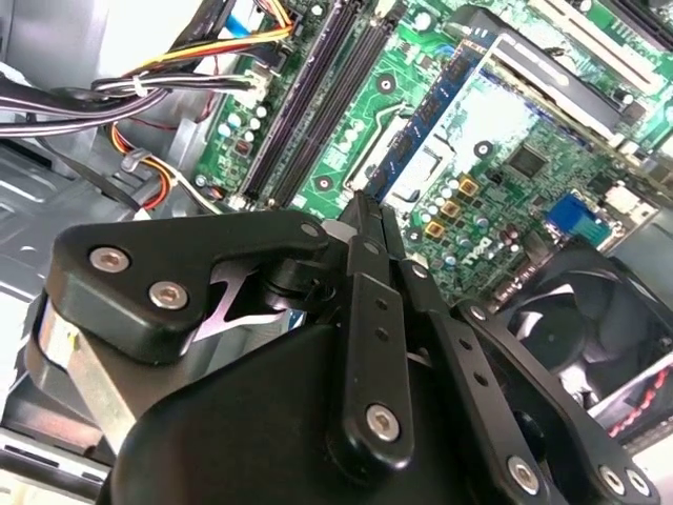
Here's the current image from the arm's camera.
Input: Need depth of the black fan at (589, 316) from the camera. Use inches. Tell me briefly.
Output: The distance between the lens and the black fan at (589, 316) is 8.3 inches.
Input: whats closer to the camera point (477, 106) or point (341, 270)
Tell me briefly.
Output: Between point (477, 106) and point (341, 270), the one closer to the camera is point (341, 270).
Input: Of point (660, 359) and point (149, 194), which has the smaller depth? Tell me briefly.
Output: Of point (660, 359) and point (149, 194), the shallower in depth is point (660, 359).
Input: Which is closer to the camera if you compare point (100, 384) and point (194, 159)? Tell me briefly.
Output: Between point (100, 384) and point (194, 159), the one that comes first in depth is point (100, 384).
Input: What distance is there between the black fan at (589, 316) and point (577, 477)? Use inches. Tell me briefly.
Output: The direct distance between the black fan at (589, 316) and point (577, 477) works out to 6.1 inches.
